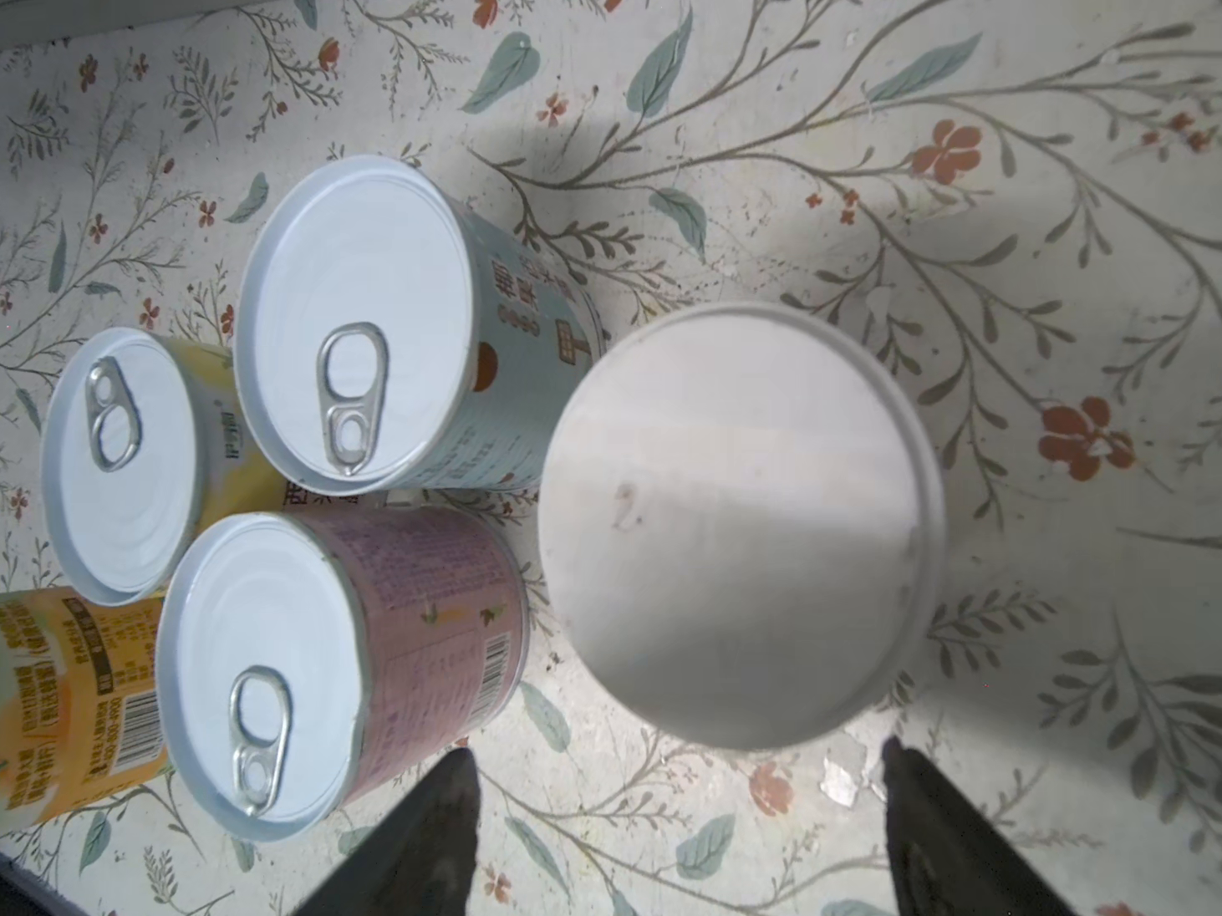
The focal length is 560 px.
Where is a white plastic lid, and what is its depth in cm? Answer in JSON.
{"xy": [740, 478], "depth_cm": 8.4}
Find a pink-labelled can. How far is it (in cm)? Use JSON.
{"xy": [343, 631], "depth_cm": 12.9}
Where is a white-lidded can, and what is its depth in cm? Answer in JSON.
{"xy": [155, 464], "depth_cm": 15.8}
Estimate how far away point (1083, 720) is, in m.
0.130
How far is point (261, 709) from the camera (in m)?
0.140
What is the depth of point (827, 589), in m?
0.079
